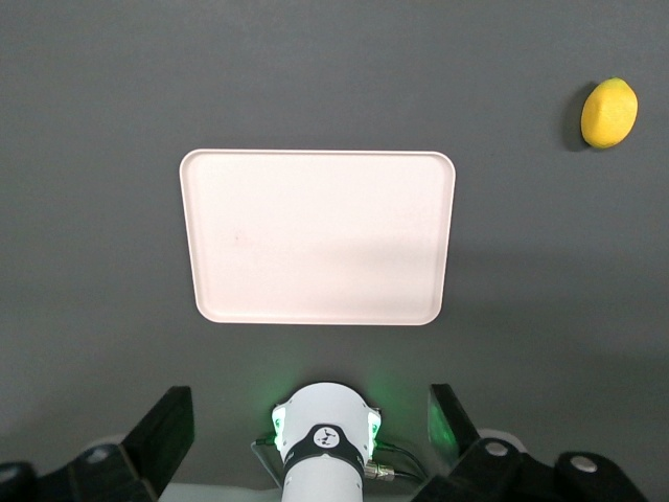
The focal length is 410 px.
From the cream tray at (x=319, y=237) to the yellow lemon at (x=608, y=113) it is 15.5 in.
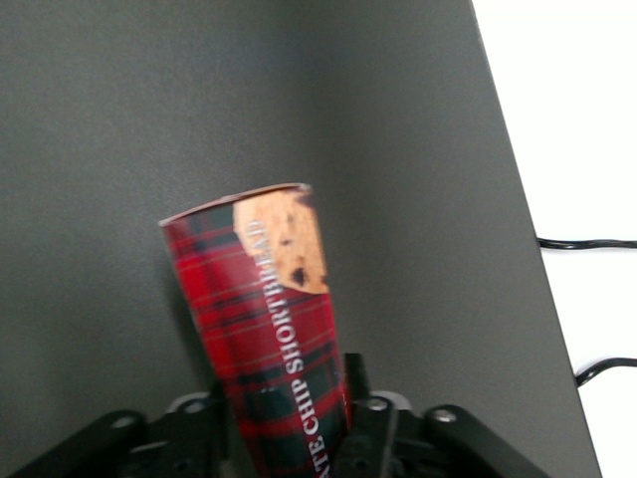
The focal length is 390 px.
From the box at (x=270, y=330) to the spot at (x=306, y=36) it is 6.5 in.
